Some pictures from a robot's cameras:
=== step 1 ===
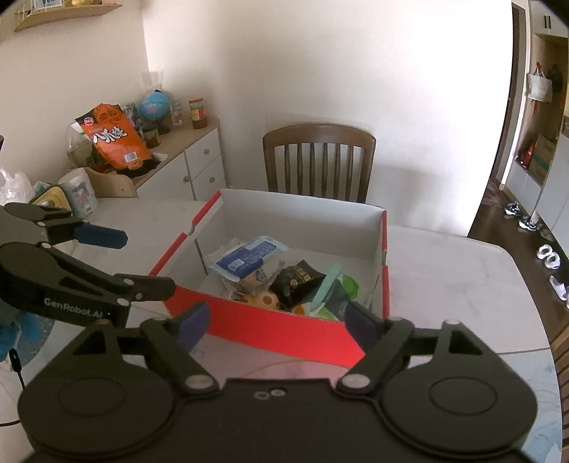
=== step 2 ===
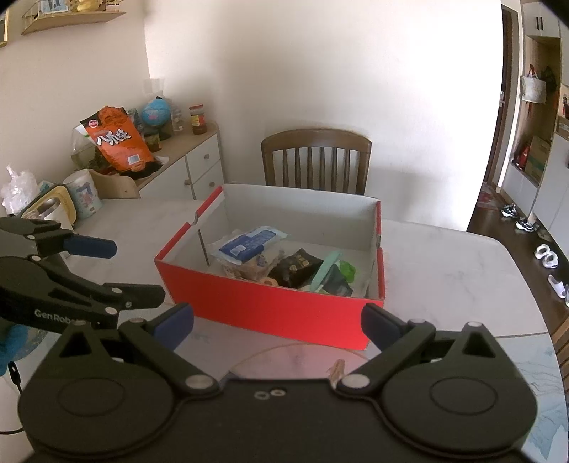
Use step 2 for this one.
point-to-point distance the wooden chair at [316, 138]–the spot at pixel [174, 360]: 42.6 inches
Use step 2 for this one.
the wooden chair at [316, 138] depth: 40.3 inches
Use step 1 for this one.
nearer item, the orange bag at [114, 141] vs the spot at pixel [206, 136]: the orange bag at [114, 141]
